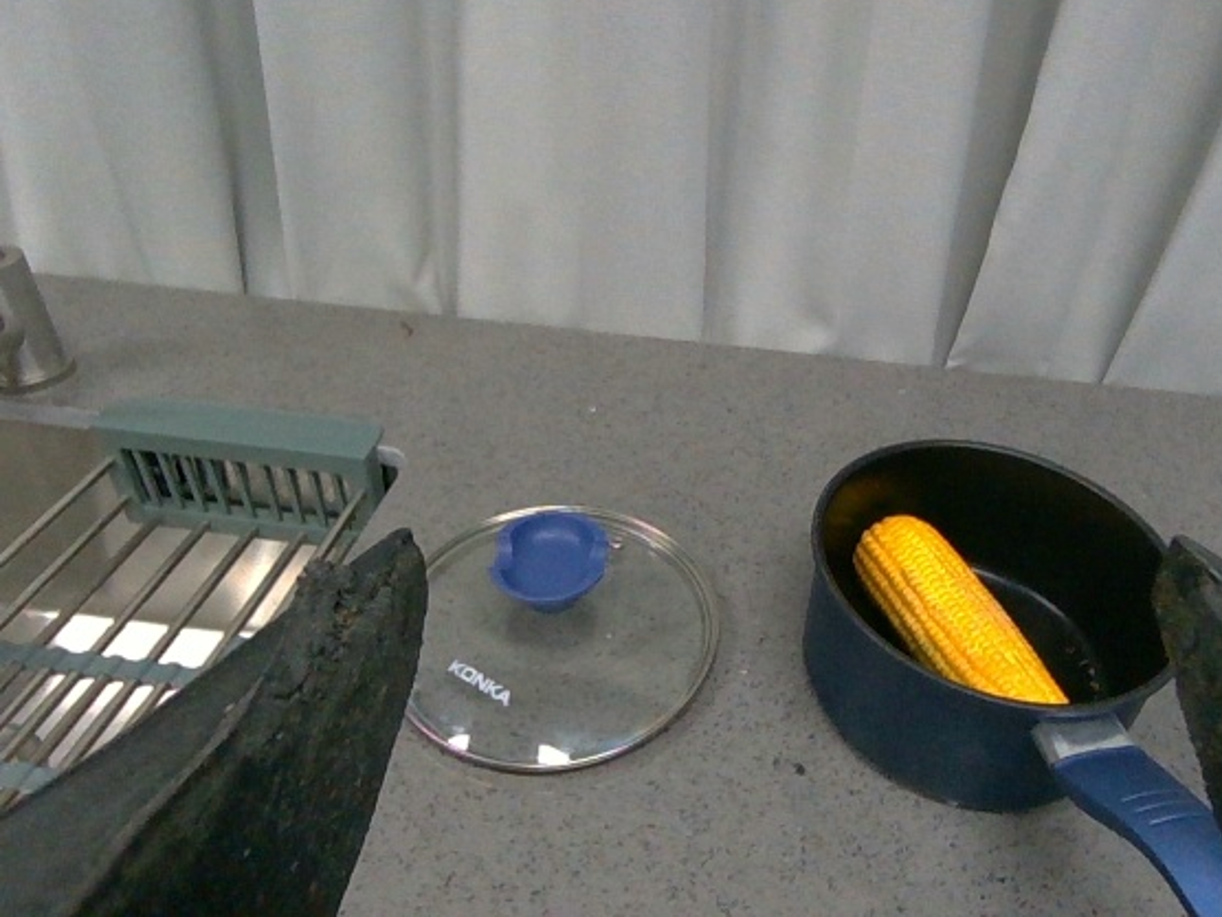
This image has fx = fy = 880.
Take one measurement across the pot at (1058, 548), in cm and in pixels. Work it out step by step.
Physical size ≈ 15.7 cm
Opposite edges: (990, 809), (1124, 503)
Size in pixels = √((1124 - 990)² + (809 - 503)²) = 334 px
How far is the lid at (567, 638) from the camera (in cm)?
41.7
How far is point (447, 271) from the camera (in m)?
0.727
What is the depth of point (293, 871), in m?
0.074
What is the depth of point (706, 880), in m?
0.354
